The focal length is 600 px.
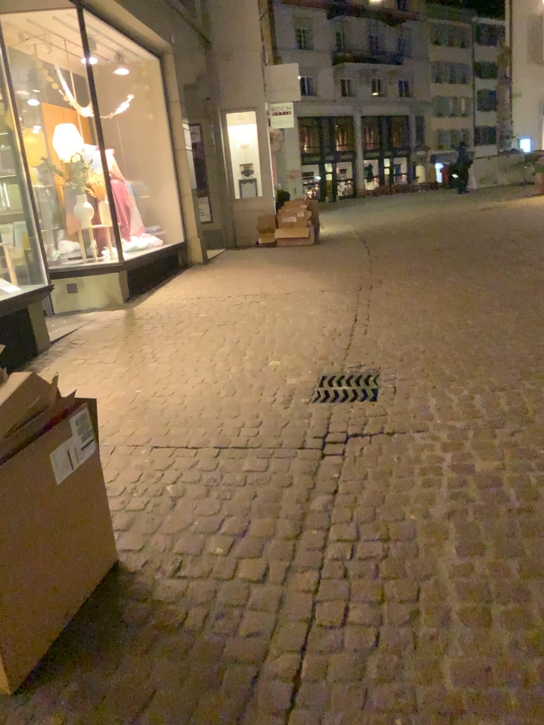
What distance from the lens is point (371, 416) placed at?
10.1ft

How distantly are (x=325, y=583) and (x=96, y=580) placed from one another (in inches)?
30.2

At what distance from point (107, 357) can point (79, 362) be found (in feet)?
0.67

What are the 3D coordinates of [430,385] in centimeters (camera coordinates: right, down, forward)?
(89, 17, 333)

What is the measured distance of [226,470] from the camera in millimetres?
2701

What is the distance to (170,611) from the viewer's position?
189 centimetres

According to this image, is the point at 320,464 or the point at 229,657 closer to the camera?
the point at 229,657

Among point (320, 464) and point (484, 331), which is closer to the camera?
point (320, 464)

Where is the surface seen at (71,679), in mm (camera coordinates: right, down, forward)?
(-556, 905, 1671)

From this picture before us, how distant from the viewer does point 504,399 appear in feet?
9.78

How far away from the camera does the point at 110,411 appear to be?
3.47 meters

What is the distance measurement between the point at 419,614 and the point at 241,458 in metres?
1.22

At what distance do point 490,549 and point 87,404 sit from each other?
1395mm

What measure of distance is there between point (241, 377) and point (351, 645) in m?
2.27

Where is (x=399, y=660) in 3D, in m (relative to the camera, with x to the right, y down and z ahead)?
(0.34, 0.82, 1.60)

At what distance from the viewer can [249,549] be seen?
2.16 m

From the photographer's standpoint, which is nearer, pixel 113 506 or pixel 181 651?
pixel 181 651

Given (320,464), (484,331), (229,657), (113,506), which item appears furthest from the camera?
(484,331)

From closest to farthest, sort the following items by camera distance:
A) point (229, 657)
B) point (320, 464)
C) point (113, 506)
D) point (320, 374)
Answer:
point (229, 657)
point (113, 506)
point (320, 464)
point (320, 374)

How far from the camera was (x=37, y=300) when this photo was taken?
4.53 metres

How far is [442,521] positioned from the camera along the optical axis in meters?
2.13

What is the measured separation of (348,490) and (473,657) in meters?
0.93

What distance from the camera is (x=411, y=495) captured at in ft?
7.63
